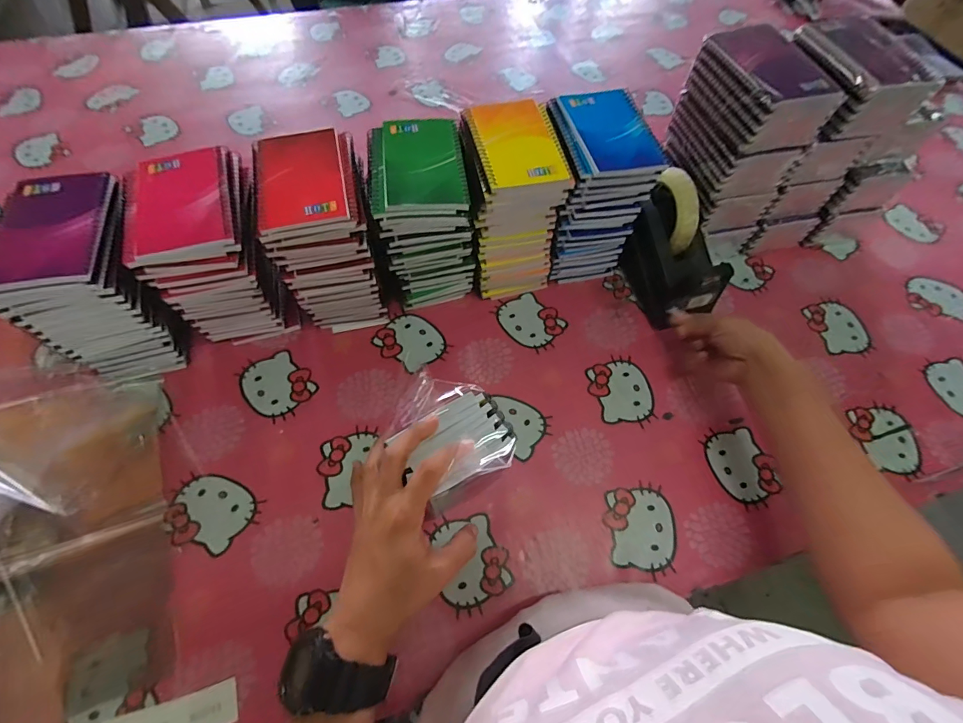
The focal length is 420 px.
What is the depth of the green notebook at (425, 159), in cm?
43.7
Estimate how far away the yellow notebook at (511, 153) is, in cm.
44.9
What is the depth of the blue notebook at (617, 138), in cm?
46.2
